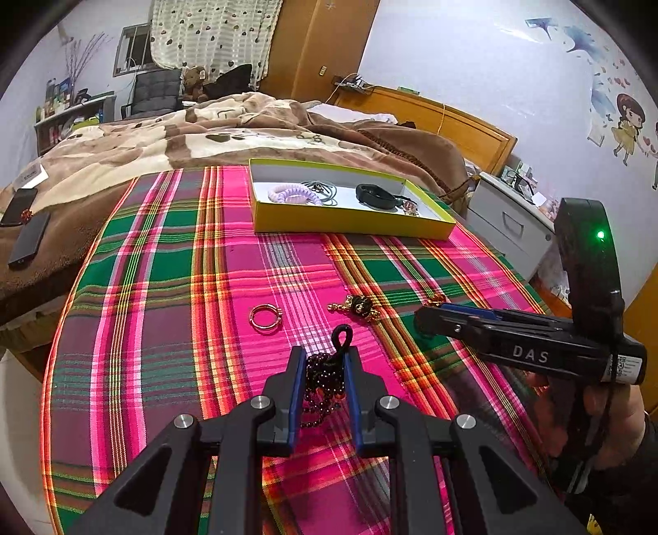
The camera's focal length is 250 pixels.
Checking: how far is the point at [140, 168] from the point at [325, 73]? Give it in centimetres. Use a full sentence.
A string stretched from the point at [140, 168] to the point at [325, 73] would measure 184.6 centimetres.
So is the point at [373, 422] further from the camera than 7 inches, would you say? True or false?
False
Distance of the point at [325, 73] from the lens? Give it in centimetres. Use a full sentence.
The point at [325, 73] appears at a camera distance of 149.4 centimetres.
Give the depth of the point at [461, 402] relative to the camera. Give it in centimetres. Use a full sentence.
The z-distance from the camera to the point at [461, 402] is 15.6 centimetres.
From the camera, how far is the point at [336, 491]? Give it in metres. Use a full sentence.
Along the camera's viewing axis, the point at [336, 491] is 0.101 metres out.
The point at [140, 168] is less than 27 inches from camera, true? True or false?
True
